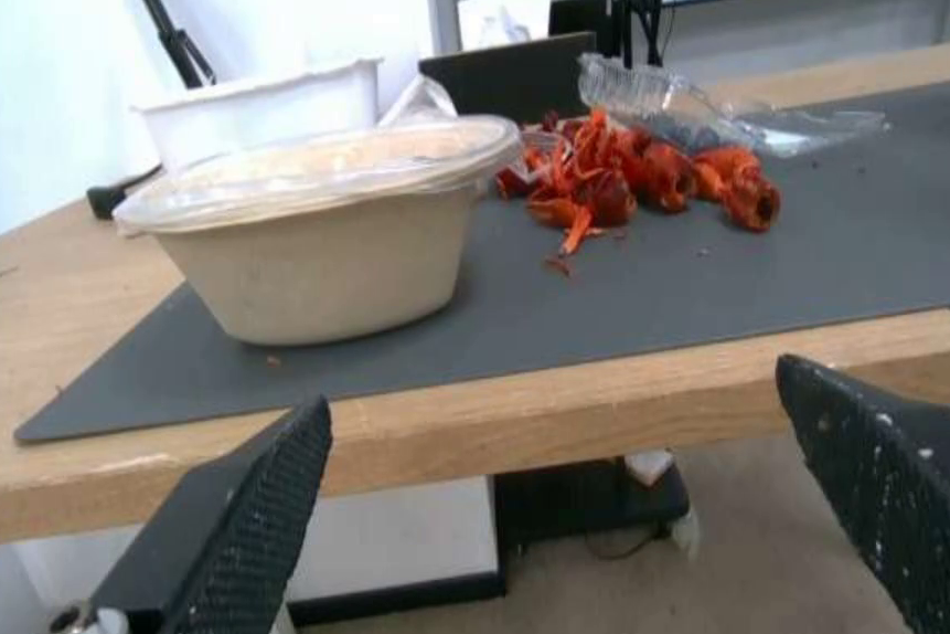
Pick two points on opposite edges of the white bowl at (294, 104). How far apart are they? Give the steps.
True size: about 19.0 cm
Edge pixels: (152, 136), (376, 87)
Size in pixels = sqrt((376 - 152)^2 + (136 - 87)^2) = 229 px
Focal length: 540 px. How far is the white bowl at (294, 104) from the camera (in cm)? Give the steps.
Depth = focal length * true size / size in pixels = 540 * 19.0 / 229 = 44.8 cm
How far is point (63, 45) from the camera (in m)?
0.758
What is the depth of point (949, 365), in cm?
20.7
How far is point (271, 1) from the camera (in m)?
0.752
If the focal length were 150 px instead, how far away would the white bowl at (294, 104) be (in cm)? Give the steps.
Depth = focal length * true size / size in pixels = 150 * 19.0 / 229 = 12.4 cm
